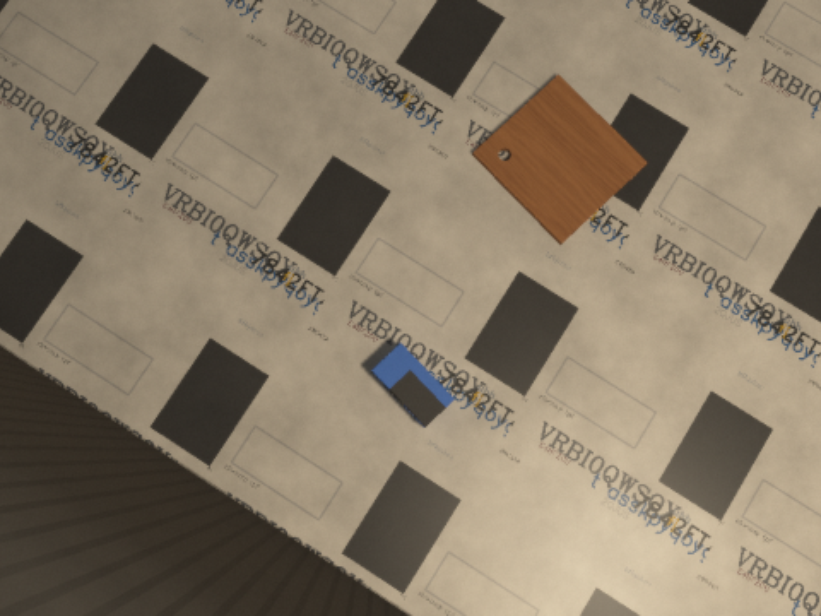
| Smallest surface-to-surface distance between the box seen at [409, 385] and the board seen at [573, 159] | 17.5 cm |
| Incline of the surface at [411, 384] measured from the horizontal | 0° |
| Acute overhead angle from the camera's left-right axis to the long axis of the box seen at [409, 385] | 46° |
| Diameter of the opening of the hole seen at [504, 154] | 1.2 cm |
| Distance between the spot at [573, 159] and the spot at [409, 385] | 26.7 cm |
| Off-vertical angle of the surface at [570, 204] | 90° |
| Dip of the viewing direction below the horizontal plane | 81° |
